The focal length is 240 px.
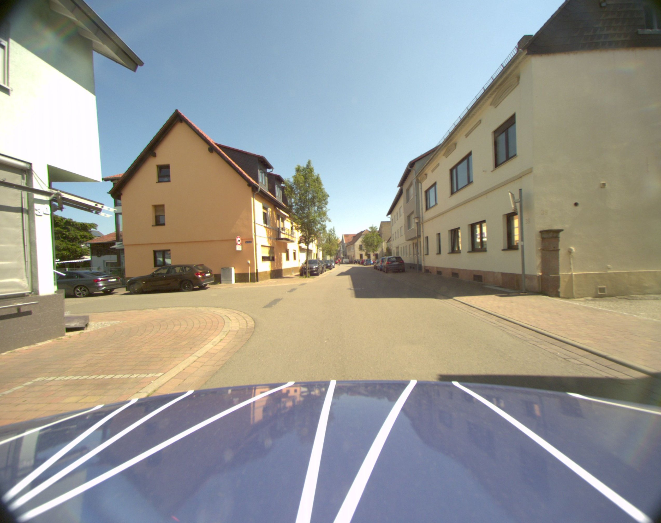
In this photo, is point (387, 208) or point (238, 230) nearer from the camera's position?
point (238, 230)

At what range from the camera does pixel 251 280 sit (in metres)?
16.1

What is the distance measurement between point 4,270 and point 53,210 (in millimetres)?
1746

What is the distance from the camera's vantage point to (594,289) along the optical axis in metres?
6.82

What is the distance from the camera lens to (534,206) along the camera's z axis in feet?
26.0

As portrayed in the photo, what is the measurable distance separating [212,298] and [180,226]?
340 inches

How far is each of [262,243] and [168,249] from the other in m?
6.28

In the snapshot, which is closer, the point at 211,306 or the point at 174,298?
the point at 211,306

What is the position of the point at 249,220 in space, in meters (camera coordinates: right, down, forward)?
(-5.46, -2.74, 15.94)

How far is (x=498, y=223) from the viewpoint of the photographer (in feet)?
32.7

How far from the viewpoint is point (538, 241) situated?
7.92 m

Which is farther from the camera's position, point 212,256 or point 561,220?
point 212,256

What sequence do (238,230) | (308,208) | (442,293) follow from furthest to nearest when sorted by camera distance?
(308,208)
(238,230)
(442,293)

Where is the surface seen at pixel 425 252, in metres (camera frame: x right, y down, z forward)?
(7.85, -0.73, 19.57)

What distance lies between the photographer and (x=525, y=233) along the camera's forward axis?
8.39m

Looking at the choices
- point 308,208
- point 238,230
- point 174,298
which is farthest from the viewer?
point 308,208

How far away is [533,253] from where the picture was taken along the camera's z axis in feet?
26.6

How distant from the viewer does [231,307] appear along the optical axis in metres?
8.48

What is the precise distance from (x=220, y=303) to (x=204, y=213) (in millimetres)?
9476

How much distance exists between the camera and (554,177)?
25.6 ft

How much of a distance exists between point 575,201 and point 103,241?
36.3 m

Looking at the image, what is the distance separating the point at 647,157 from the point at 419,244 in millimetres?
15962

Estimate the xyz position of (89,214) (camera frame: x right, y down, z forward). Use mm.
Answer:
(-6235, -1208, 6201)
